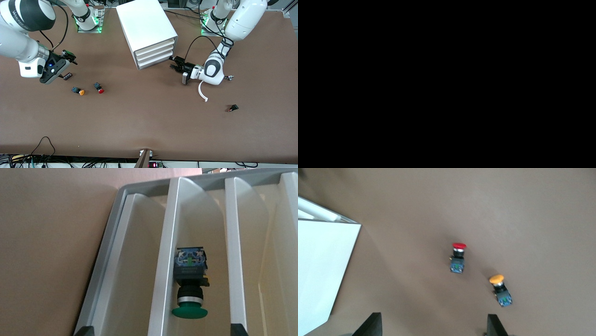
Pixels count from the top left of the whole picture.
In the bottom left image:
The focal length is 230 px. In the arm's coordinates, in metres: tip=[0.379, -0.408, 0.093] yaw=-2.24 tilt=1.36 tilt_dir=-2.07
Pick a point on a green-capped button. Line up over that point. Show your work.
Green-capped button: at (190, 288)
Spot straight below the gripper: (48, 323)
Gap right in the picture ≈ 0.084 m
Gap up in the picture ≈ 0.020 m
Picture right, in the arm's axes = (cos(yaw), sin(yaw)) = (cos(-2.24), sin(-2.24)) = (-0.620, -0.784)
Picture up, in the arm's axes = (-sin(yaw), cos(yaw)) = (0.784, -0.620)
Move = gap right * picture right + gap up * picture up = 0.084 * (-0.620, -0.784) + 0.020 * (0.784, -0.620) = (-0.036, -0.078) m
New position = tip + move = (0.379, -0.408) + (-0.036, -0.078) = (0.343, -0.486) m
Distance to move = sqrt((-0.036)^2 + (-0.078)^2) = 0.086 m
Lined up before moving (within 0.02 m)? 0.086 >= 0.02, so no
